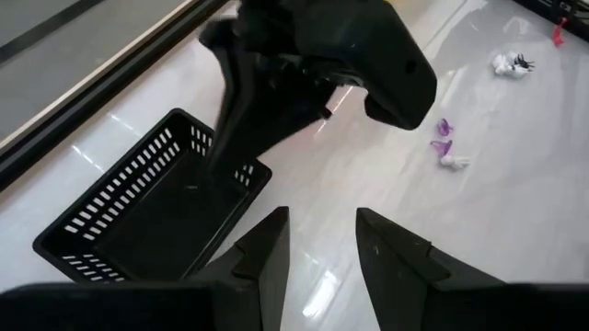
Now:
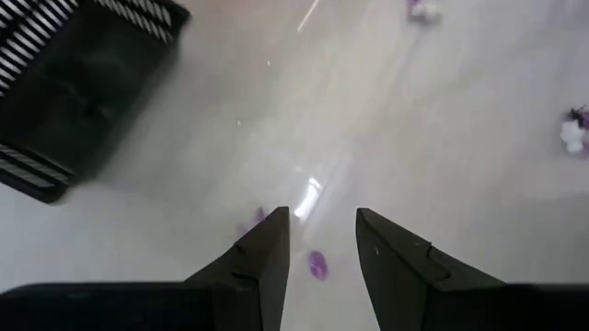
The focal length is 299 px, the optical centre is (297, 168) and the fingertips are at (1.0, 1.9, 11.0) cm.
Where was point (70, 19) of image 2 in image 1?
[172, 162]
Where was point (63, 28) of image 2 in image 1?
[166, 169]
